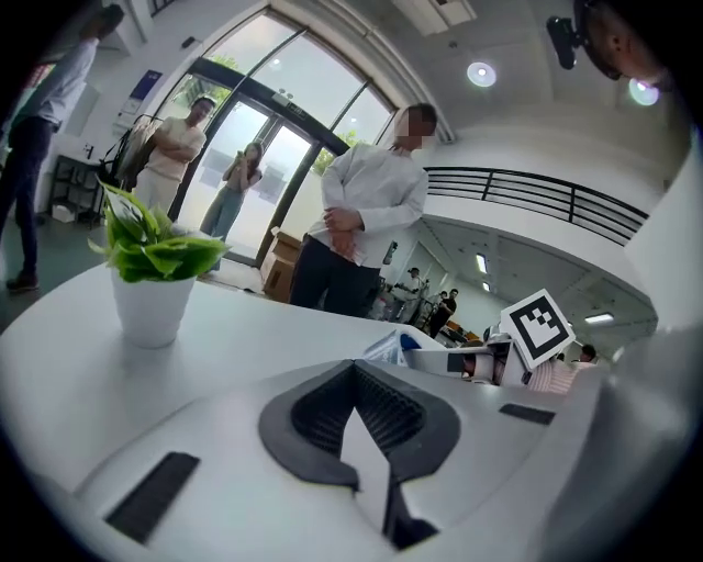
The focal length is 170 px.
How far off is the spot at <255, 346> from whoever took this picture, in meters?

0.244

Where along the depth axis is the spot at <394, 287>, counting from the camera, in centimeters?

427.0

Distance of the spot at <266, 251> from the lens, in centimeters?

256.4

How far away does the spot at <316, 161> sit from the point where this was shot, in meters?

2.492

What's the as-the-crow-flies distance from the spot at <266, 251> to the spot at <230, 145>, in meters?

1.786

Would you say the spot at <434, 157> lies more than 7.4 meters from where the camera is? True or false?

false

